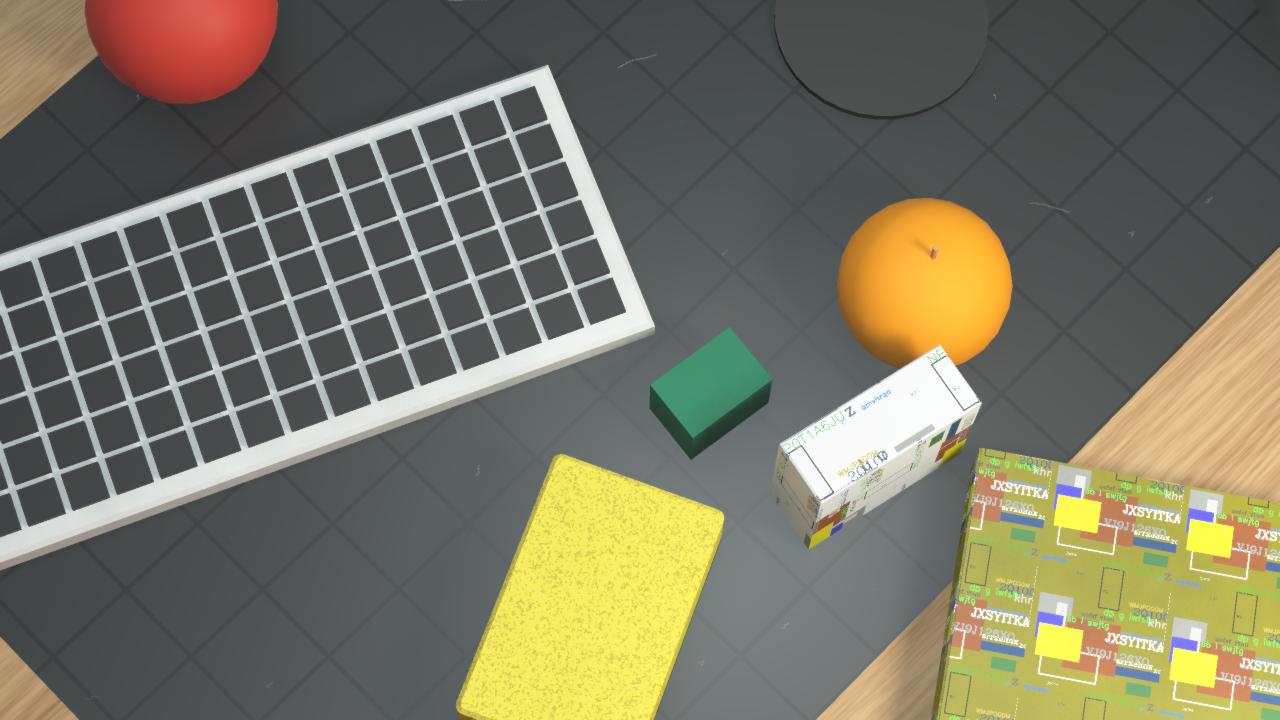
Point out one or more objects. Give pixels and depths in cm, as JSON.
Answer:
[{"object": "keyboard", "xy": [300, 310], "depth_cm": 112.0}, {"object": "box", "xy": [873, 446], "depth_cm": 104.5}]

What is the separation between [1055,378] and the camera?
113.1 cm

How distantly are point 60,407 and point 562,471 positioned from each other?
21.3cm

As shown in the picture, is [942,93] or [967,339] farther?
[942,93]

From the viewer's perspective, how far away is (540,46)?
1.18 m

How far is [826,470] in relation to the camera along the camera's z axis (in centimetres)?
104.2

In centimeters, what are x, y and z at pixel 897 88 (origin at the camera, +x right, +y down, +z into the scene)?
(11.3, -12.0, 116.9)

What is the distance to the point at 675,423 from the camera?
1.10 meters

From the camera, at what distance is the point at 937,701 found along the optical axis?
1067 millimetres

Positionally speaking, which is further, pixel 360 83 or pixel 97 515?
pixel 360 83

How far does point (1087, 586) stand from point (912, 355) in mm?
117

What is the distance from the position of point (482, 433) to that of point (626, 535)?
8.9 centimetres

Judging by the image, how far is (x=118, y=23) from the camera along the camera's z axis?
1.11 metres

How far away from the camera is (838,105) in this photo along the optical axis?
3.827 ft

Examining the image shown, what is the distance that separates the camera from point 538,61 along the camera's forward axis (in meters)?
1.18

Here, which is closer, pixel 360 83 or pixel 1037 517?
pixel 1037 517

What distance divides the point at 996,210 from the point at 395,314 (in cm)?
26.5

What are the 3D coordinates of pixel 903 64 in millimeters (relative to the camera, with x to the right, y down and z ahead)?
(116, -131, 1173)
